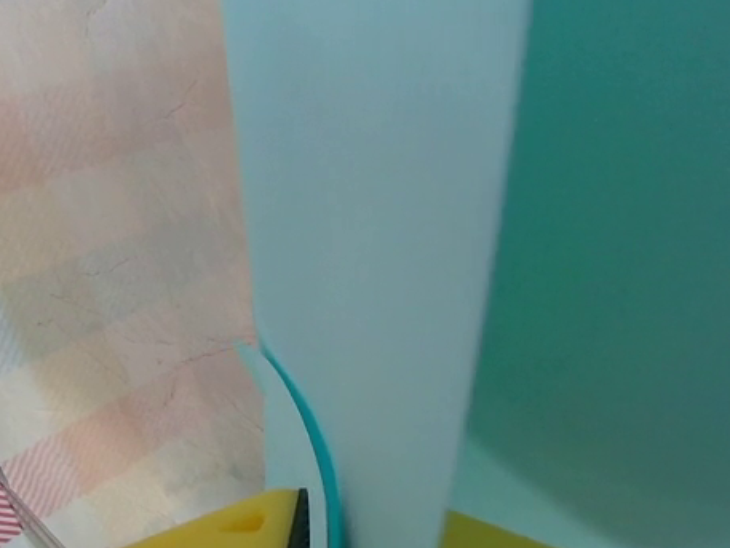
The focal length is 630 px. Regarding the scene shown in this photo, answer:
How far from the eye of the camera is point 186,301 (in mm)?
160

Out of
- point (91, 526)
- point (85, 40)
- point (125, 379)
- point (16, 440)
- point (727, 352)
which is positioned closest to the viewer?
point (727, 352)

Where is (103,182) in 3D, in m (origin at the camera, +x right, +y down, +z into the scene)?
(-0.071, -0.025, 0.166)

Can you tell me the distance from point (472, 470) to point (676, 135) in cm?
6.5

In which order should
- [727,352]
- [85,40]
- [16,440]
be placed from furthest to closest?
1. [16,440]
2. [85,40]
3. [727,352]

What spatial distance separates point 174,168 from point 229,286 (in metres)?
0.029

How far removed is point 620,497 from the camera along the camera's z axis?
9.0cm

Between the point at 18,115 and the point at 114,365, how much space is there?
0.090 metres

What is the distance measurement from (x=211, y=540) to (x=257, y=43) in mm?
73

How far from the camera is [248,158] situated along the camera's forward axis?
115 mm

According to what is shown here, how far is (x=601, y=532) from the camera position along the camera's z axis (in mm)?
95

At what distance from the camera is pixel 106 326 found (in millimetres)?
210

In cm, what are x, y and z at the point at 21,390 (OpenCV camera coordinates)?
(-20.4, 6.9, 35.7)

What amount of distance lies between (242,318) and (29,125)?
104mm

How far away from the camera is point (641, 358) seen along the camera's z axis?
0.080 m

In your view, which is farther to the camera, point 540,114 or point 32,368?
point 32,368

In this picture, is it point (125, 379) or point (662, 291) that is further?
point (125, 379)

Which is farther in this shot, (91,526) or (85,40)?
(91,526)

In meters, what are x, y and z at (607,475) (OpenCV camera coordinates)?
(0.034, 0.028, 0.090)

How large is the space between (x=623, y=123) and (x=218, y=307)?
0.343 feet

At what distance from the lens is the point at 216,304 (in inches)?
5.89

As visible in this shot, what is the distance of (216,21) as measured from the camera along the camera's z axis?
0.357ft

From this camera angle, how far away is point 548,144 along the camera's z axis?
0.250ft
